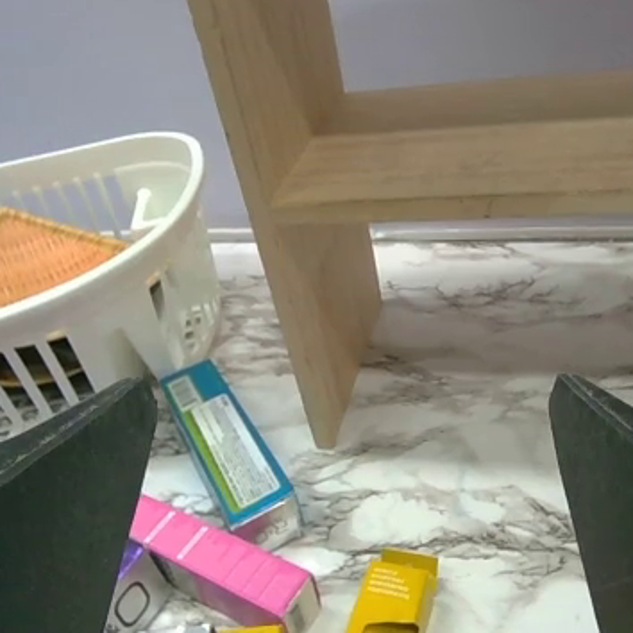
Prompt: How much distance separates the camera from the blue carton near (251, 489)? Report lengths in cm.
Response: roughly 47.4cm

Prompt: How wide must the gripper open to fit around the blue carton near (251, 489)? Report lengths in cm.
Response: roughly 5.0cm

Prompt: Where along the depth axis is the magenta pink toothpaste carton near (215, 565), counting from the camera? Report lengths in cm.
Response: roughly 43.4cm

